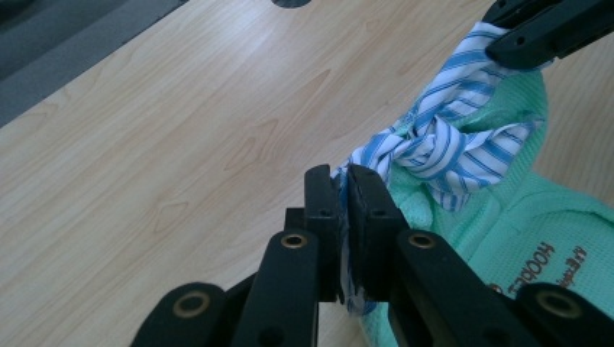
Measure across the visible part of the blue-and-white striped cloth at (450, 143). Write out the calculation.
Actual span ≈ 4.2 cm
Endpoints: (412, 106), (493, 184)
Span in the image = √((493 − 412)² + (184 − 106)²) = 112 px
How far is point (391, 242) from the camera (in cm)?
7.4
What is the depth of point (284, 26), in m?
0.318
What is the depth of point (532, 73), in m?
0.119
